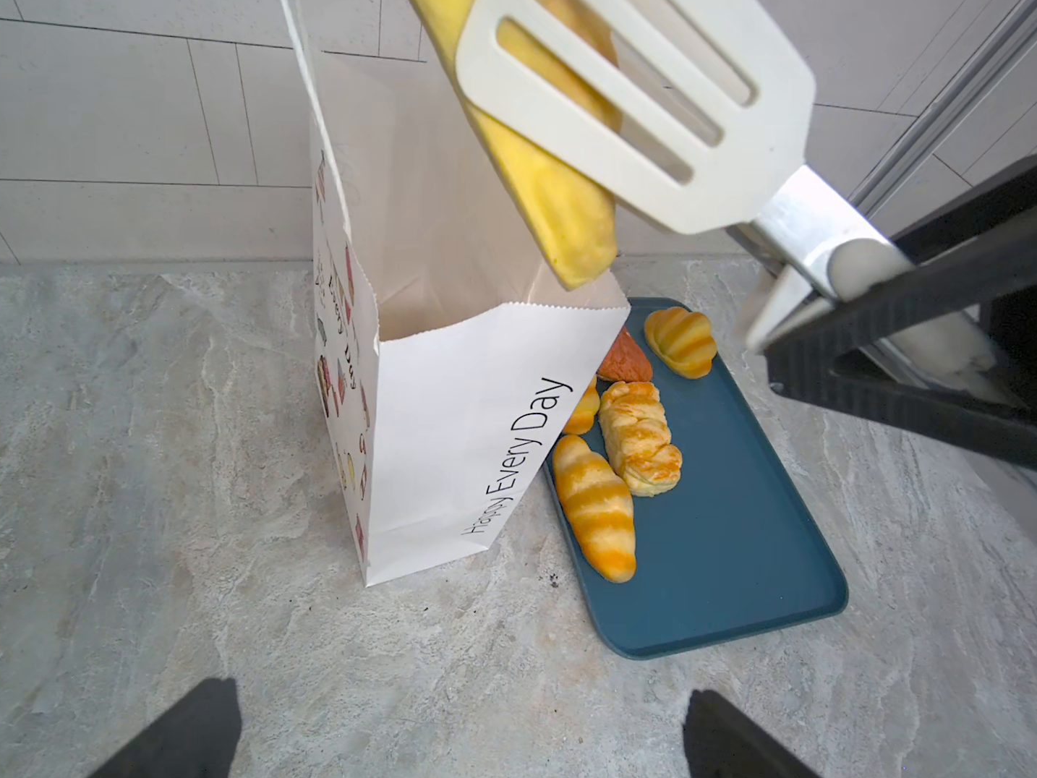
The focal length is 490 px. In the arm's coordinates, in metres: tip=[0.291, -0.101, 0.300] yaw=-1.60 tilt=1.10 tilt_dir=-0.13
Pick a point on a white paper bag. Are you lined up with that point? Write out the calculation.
White paper bag: at (461, 353)
Going straight down, the gripper lands at: (378, 775)
Gap right in the picture ≈ 0.008 m
Gap up in the picture ≈ 0.122 m
Picture right, in the arm's axes = (cos(yaw), sin(yaw)) = (cos(-1.60), sin(-1.60)) = (-0.029, -1.000)
Picture up, in the arm's axes = (-sin(yaw), cos(yaw)) = (1.000, -0.029)
Move = gap right * picture right + gap up * picture up = 0.008 * (-0.029, -1.000) + 0.122 * (1.000, -0.029) = (0.122, -0.012) m
Goal = tip + move = (0.291, -0.101) + (0.122, -0.012) = (0.413, -0.113) m
Distance to move = sqrt(0.122^2 + (-0.012)^2) = 0.123 m
Lined up (within 0.02 m)? 0.123 >= 0.02, so no
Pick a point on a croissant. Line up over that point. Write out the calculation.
Croissant: at (596, 500)
Going straight down, the gripper lands at: (378, 775)
Gap right in the picture ≈ 0.174 m
Gap up in the picture ≈ 0.186 m
Picture right, in the arm's axes = (cos(yaw), sin(yaw)) = (cos(-1.60), sin(-1.60)) = (-0.029, -1.000)
Picture up, in the arm's axes = (-sin(yaw), cos(yaw)) = (1.000, -0.029)
Move = gap right * picture right + gap up * picture up = 0.174 * (-0.029, -1.000) + 0.186 * (1.000, -0.029) = (0.181, -0.179) m
Goal = tip + move = (0.291, -0.101) + (0.181, -0.179) = (0.472, -0.280) m
Distance to move = sqrt(0.181^2 + (-0.179)^2) = 0.255 m
Lined up before the move (within 0.02 m)? 0.255 >= 0.02, so no
